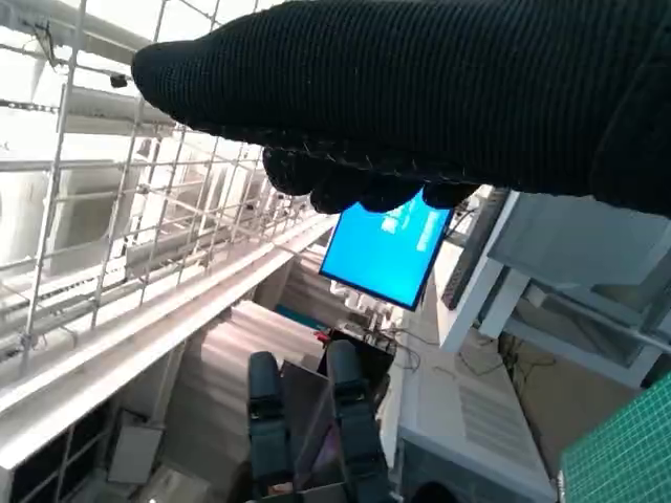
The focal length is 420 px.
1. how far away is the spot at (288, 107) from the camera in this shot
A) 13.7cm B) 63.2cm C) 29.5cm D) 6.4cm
D
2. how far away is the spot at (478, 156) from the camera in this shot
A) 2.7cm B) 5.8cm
B
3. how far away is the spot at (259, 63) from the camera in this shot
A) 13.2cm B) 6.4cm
B
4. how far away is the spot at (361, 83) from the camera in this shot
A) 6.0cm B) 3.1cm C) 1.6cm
A
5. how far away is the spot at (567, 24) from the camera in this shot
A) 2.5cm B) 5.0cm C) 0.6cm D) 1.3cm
B
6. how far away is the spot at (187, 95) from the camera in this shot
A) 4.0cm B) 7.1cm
B
